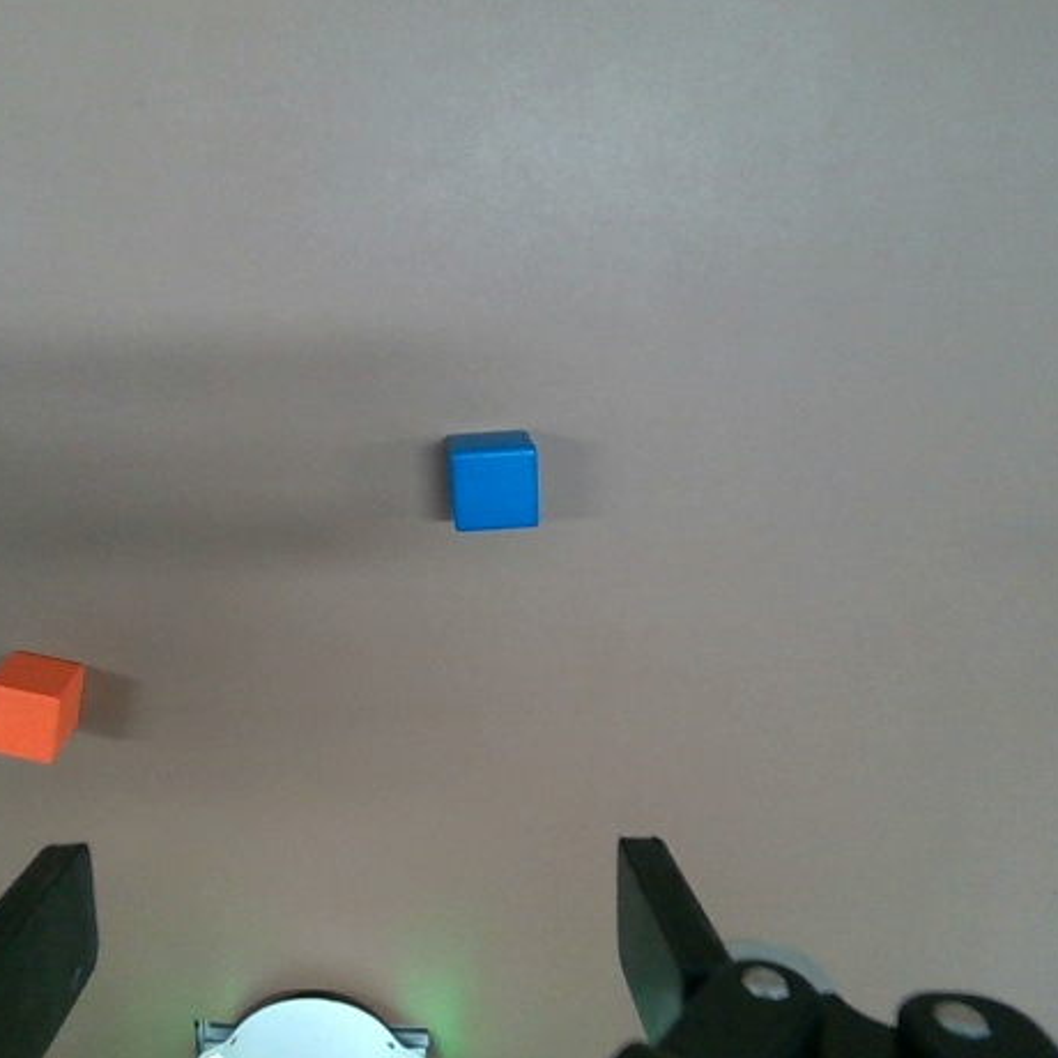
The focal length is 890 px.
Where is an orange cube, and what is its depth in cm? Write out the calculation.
Position in the image: (33, 693)
Endpoints: (19, 758), (40, 656)
Span in pixels = sqrt((40 - 19)^2 + (758 - 656)^2) = 104 px
Actual span ≈ 6.7 cm
Distance from the camera = focal length * actual span / span in pixels = 890 * 6.7 / 104 = 57.3 cm
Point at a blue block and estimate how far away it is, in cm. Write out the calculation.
Position in the image: (493, 463)
Endpoints: (491, 434), (498, 528)
Span in pixels = sqrt((498 - 491)^2 + (528 - 434)^2) = 94 px
Actual span ≈ 5.7 cm
Distance from the camera = focal length * actual span / span in pixels = 890 * 5.7 / 94 = 54.0 cm
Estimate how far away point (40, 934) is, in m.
0.127
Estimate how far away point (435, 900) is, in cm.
66.9
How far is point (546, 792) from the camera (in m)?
0.639
